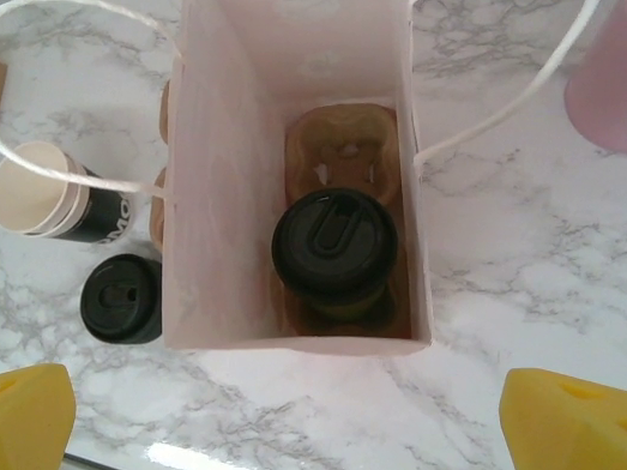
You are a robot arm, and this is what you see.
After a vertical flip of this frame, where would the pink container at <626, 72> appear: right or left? right
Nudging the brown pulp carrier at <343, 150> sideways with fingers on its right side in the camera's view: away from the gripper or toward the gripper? toward the gripper
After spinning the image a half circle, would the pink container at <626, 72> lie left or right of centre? left
